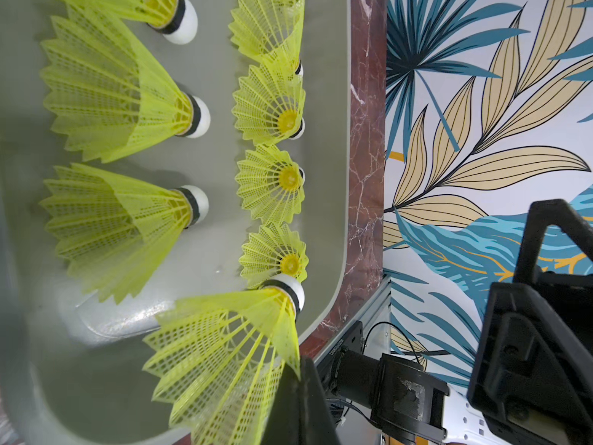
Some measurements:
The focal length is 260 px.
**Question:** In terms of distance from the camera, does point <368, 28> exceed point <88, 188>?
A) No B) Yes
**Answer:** B) Yes

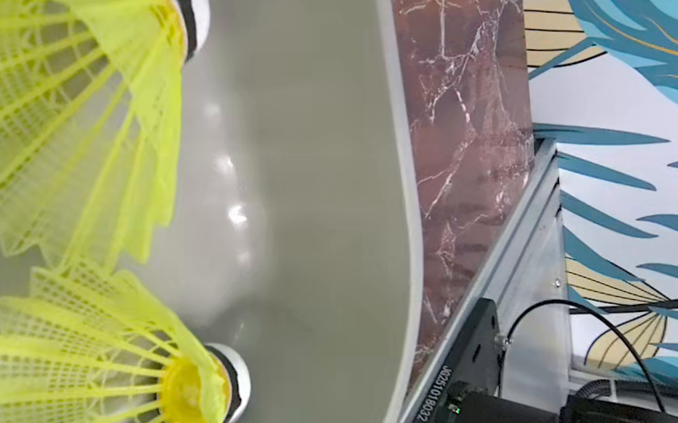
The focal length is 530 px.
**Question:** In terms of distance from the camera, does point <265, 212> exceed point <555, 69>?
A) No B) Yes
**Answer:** A) No

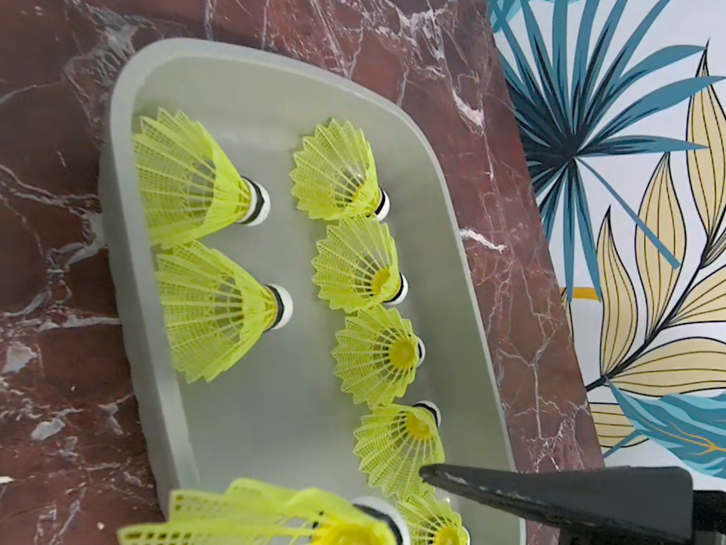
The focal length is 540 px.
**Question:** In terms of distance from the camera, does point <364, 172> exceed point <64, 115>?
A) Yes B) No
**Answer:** A) Yes

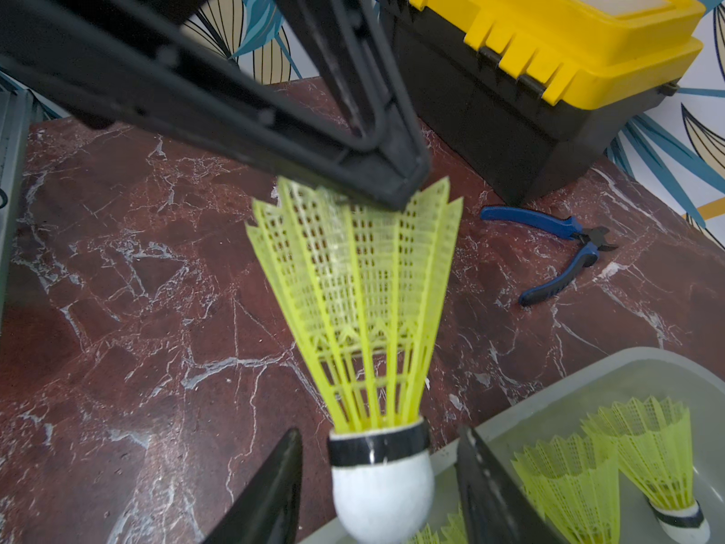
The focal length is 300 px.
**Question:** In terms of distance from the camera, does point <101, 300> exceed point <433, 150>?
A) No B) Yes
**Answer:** A) No

